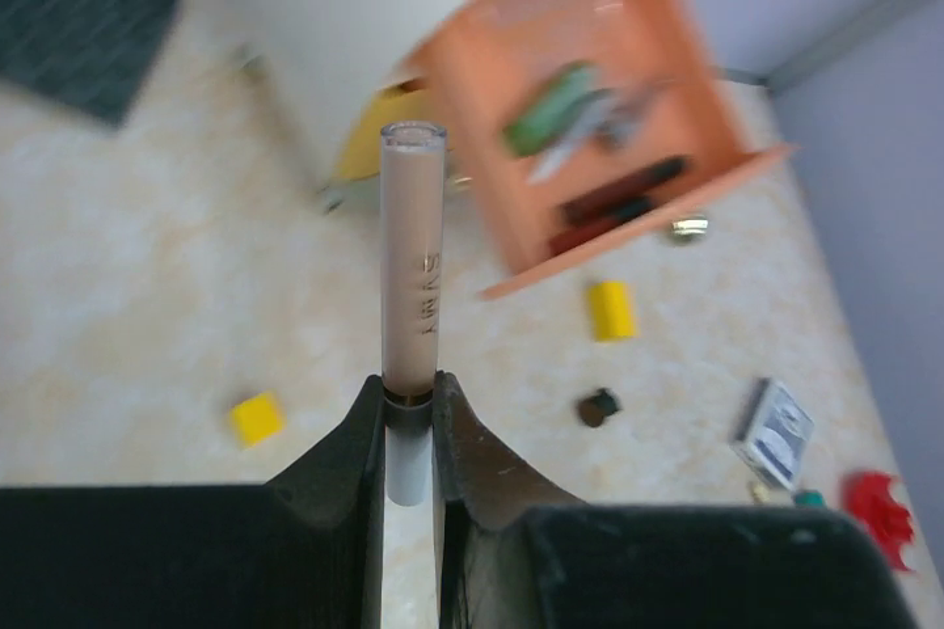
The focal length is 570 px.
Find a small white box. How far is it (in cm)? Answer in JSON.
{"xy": [779, 430], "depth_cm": 54.1}
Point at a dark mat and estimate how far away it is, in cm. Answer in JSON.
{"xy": [45, 45], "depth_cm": 37.1}
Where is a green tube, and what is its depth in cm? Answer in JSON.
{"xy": [547, 110], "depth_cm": 27.6}
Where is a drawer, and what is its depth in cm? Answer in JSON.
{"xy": [530, 236], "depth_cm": 26.2}
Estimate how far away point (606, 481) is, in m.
0.465
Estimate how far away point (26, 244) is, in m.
0.341
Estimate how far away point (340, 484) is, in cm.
7.8
